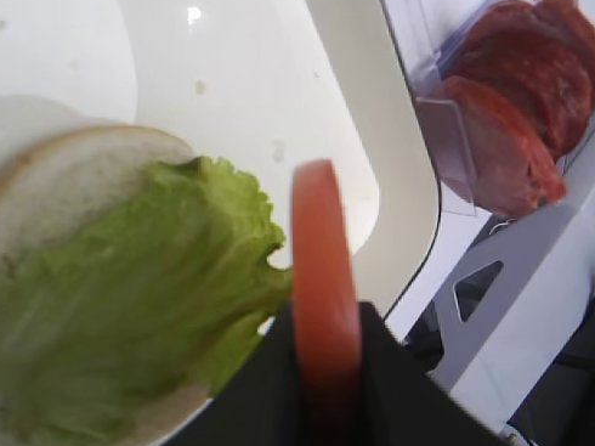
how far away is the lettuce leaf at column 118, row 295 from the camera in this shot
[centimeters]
Around 15.0 cm
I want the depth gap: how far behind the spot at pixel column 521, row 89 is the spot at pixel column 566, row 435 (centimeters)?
Around 272.0 cm
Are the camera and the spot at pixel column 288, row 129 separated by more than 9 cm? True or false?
True
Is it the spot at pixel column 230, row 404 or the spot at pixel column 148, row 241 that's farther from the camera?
The spot at pixel column 148, row 241
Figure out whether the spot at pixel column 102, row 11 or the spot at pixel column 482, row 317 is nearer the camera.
The spot at pixel column 102, row 11
